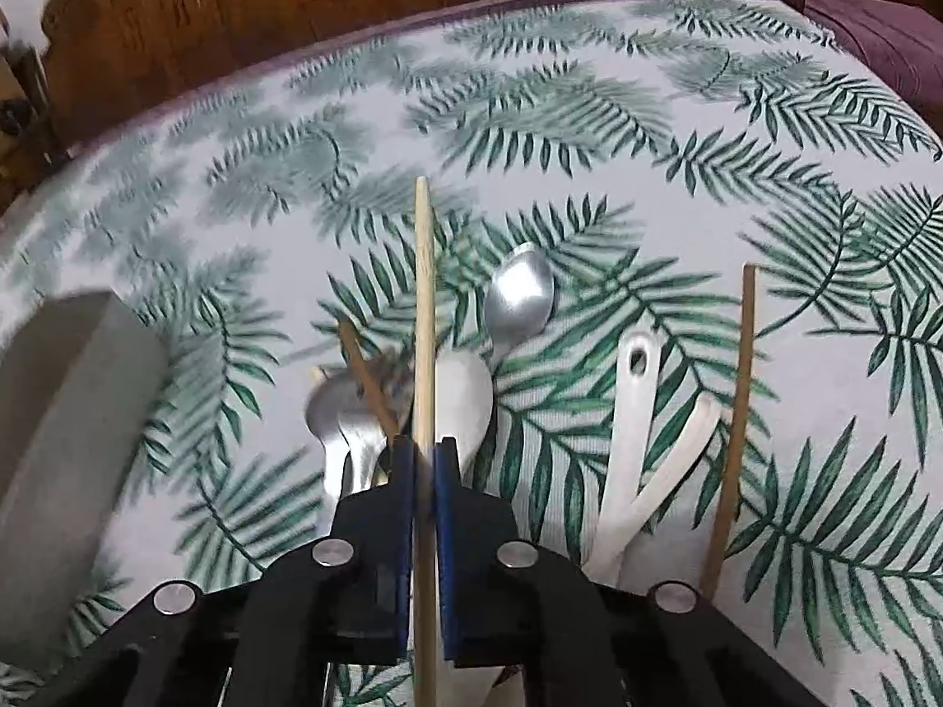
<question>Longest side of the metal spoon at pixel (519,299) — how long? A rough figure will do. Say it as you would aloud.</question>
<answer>five centimetres</answer>
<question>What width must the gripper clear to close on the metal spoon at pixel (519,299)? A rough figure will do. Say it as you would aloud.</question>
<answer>three centimetres</answer>
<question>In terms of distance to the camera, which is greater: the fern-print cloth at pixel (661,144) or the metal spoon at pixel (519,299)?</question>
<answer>the fern-print cloth</answer>
